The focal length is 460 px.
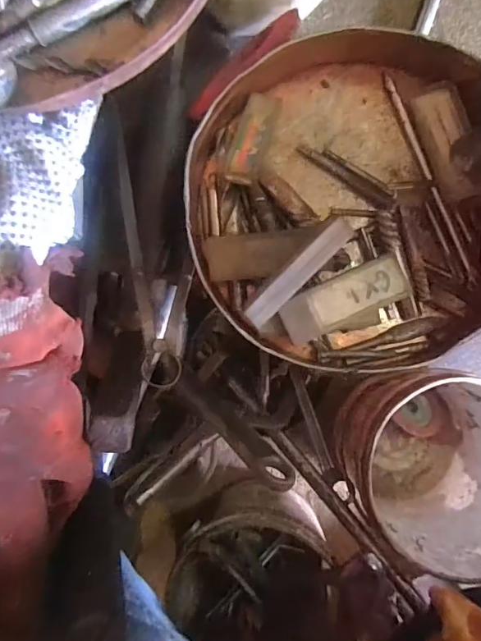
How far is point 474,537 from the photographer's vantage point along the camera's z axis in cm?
54.1

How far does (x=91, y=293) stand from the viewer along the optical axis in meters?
0.36

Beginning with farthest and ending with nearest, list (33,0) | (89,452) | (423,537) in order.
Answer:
(423,537), (89,452), (33,0)

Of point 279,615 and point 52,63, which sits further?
point 279,615

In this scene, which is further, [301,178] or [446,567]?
[446,567]

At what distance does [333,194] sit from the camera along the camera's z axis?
30.0 cm

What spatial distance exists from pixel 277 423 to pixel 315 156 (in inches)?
14.45

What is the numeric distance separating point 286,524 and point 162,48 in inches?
18.56

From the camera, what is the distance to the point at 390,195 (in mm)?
294

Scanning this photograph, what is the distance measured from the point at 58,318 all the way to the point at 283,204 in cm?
15.2

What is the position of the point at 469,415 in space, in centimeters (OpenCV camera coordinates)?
(29.7, 11.9, 61.8)

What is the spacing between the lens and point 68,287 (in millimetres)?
342

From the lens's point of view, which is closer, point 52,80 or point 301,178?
point 52,80

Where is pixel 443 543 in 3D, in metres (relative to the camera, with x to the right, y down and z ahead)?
(0.224, 0.244, 0.541)

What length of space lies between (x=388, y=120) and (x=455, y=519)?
48.9cm

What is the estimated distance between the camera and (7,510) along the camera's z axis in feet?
0.76

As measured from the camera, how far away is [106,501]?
1.053 ft

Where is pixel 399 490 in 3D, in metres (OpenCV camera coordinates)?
(0.215, 0.226, 0.653)

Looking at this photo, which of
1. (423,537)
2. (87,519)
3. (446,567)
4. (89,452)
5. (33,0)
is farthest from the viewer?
(423,537)

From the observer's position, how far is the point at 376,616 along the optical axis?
19.17 inches

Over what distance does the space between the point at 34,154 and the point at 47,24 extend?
0.194 feet

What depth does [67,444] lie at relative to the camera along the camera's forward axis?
0.26 metres

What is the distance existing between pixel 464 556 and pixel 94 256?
19.18 inches
